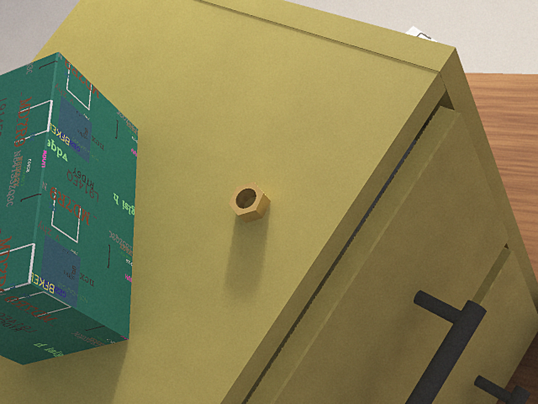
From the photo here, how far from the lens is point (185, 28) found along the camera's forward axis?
44.5 centimetres

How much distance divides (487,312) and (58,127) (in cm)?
30.1

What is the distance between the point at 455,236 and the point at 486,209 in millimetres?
32

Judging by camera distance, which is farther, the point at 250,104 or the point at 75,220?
the point at 250,104

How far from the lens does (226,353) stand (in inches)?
12.90

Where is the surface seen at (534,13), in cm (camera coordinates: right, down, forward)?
(61.1, -43.3, 171.7)

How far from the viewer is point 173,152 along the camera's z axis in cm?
40.0

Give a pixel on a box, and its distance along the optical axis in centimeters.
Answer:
[63, 213], 33.1 centimeters

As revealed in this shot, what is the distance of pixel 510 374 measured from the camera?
58.3 cm

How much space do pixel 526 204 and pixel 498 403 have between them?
0.588 feet

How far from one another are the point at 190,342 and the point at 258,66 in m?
0.155

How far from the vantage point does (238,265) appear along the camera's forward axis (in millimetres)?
347

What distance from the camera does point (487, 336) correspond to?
0.508 metres

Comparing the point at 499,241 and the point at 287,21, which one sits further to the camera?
the point at 499,241

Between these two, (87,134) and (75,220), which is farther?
(87,134)

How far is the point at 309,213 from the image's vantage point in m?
0.344

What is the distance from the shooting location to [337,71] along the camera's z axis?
37.8cm

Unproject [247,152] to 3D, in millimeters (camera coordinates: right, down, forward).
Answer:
(-11, -25, 378)
